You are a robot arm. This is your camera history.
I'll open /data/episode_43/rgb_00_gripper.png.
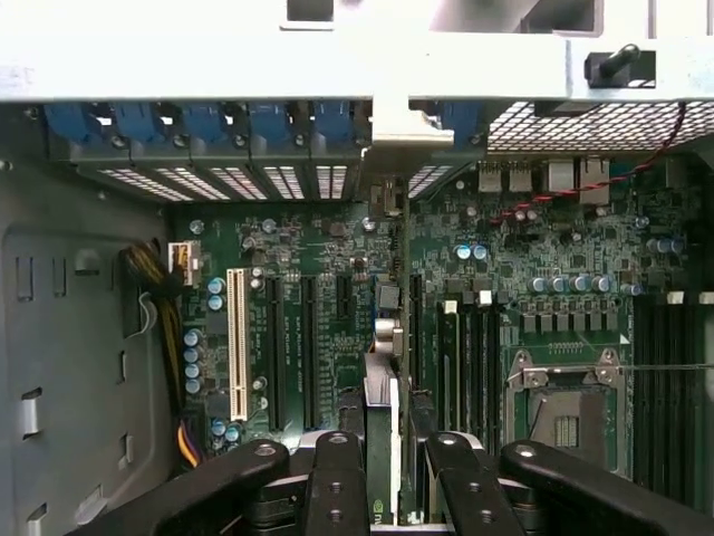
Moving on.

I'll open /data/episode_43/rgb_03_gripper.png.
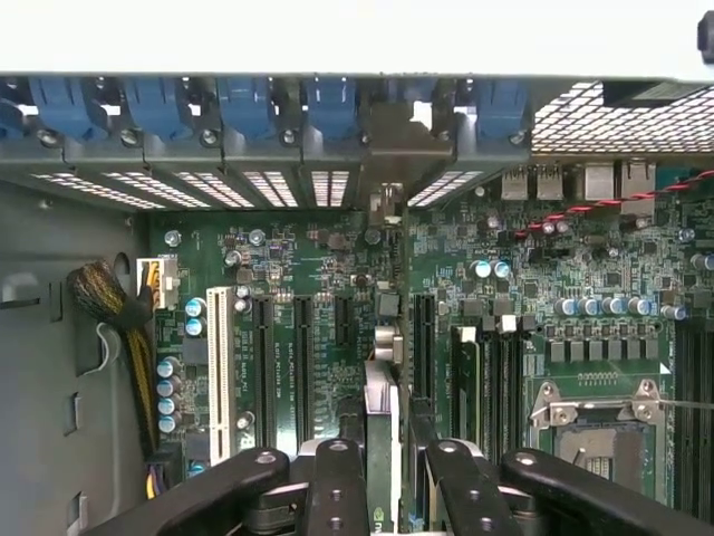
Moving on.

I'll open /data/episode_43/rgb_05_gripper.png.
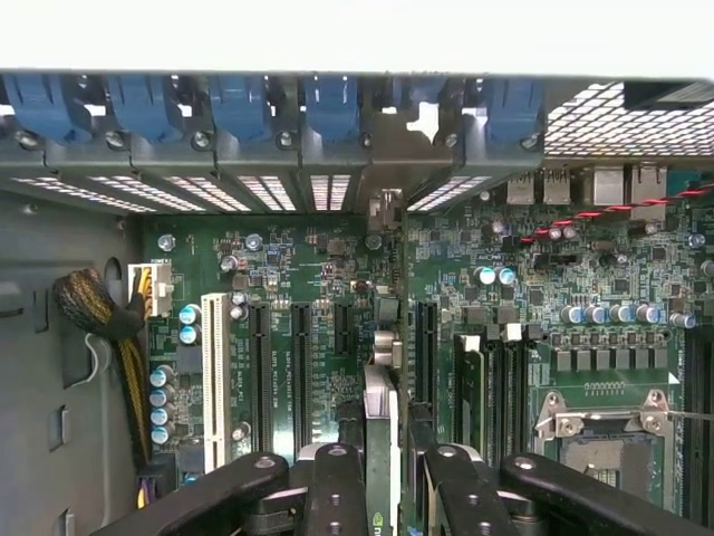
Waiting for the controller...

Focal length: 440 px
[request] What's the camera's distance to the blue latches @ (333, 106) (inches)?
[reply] About 3.7 inches.
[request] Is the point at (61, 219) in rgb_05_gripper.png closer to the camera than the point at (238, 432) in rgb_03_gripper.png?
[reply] Yes.
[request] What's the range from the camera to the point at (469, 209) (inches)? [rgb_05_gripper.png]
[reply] About 8.7 inches.
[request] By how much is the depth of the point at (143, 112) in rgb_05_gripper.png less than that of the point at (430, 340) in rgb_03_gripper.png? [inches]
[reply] 5.1 inches.
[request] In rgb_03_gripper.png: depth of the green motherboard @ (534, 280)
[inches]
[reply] About 9.1 inches.
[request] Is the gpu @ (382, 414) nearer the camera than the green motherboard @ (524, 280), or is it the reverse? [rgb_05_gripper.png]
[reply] The gpu.
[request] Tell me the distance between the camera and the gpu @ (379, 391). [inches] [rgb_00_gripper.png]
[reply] About 5.6 inches.
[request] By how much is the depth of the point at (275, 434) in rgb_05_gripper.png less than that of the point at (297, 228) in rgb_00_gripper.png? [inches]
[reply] 1.7 inches.
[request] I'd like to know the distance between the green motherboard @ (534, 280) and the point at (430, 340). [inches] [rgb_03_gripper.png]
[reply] About 2.5 inches.
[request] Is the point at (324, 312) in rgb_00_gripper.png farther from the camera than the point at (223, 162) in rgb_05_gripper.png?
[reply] Yes.
